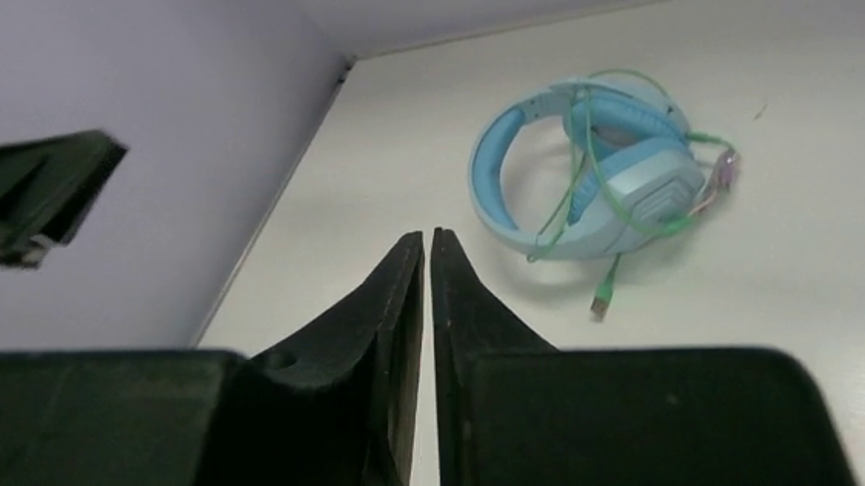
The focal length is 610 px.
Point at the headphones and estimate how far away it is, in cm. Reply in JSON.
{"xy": [639, 188], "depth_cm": 47.7}
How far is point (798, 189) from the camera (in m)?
0.49
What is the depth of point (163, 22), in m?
0.85
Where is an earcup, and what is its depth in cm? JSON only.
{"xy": [642, 149], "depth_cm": 49.5}
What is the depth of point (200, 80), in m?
0.89
